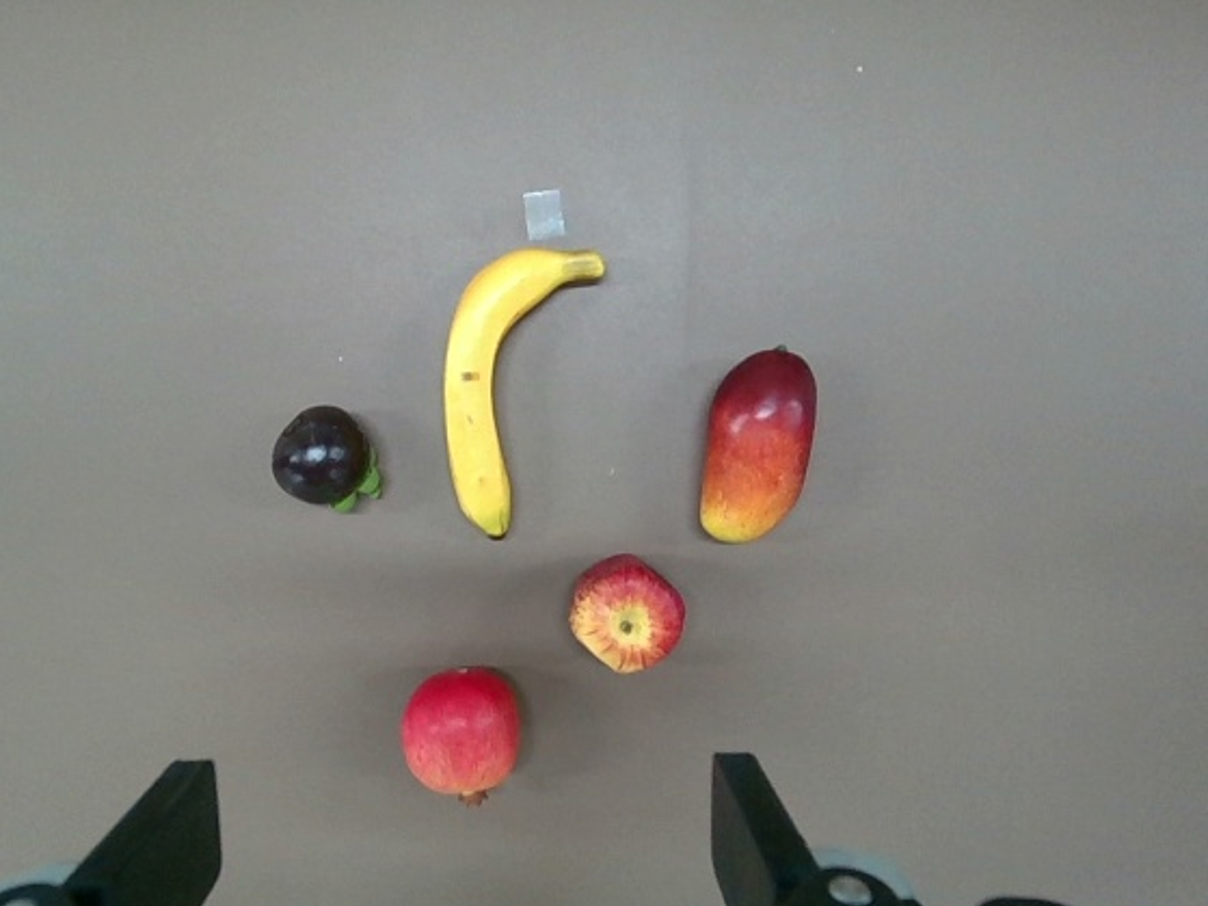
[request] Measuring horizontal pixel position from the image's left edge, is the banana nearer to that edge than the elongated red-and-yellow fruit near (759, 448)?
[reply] yes
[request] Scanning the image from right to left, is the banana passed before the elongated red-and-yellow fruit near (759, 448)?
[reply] no
